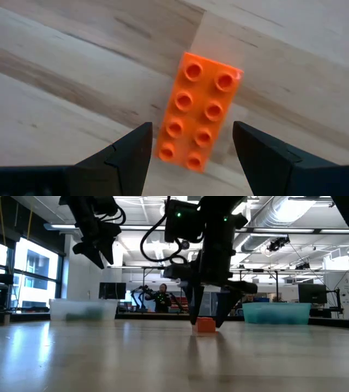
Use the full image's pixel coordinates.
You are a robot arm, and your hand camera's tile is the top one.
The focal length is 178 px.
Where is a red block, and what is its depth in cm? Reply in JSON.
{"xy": [199, 111], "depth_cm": 9.8}
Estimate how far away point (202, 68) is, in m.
0.093
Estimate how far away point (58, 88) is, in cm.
12.7
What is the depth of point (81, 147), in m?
0.137
